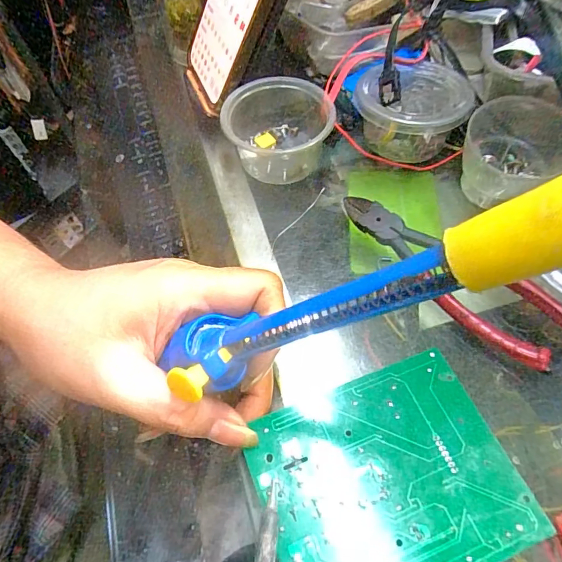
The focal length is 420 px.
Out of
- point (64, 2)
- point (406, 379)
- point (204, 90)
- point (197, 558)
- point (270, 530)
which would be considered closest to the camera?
point (270, 530)

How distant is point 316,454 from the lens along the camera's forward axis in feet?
0.65

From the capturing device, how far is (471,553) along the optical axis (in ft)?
0.57

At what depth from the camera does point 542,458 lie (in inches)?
11.21

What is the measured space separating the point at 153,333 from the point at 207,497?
187 mm

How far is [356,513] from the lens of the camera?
0.18m

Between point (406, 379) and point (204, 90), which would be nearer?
point (406, 379)

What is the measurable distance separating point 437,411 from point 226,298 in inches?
4.66

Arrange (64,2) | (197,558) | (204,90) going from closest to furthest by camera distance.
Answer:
(197,558) < (204,90) < (64,2)

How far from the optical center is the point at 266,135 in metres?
0.33

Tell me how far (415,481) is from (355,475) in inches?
1.05

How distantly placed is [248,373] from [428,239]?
142mm

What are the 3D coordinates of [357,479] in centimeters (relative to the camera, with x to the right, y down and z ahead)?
(3.5, 9.0, 19.0)

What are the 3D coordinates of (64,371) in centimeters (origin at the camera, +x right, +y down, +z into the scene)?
(-9.5, 4.0, 18.4)

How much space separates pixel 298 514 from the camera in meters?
0.18

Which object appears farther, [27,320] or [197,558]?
[197,558]

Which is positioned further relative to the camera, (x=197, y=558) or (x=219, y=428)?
(x=197, y=558)

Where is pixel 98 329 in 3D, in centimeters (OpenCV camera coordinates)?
(-8.0, 2.1, 18.5)

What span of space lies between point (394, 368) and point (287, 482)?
78 mm

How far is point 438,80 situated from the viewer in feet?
1.00

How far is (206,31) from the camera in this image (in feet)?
1.08

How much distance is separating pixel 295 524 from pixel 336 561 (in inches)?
0.86

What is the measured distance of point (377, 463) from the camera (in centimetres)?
19.4
